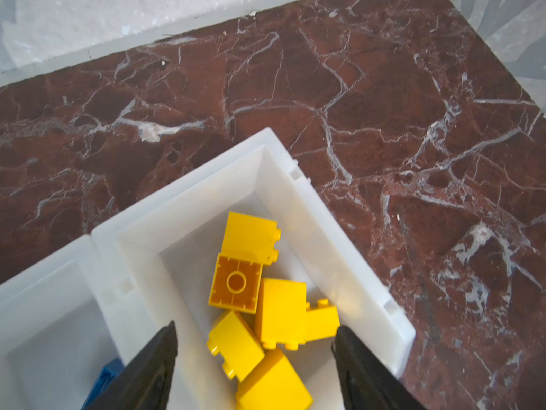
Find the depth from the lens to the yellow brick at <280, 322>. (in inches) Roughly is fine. 6 in
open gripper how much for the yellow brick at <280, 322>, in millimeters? 35 mm
